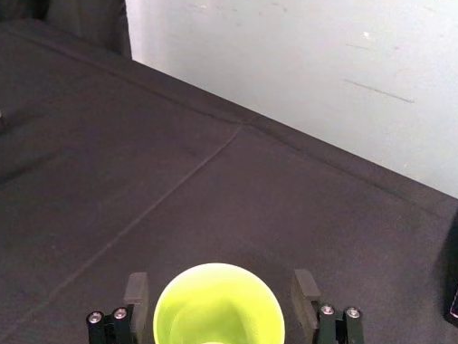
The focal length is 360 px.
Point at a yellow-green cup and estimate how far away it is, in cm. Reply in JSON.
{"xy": [216, 309], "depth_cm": 22.3}
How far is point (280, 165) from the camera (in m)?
0.41
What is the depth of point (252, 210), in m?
0.36
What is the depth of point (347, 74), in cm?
65.4
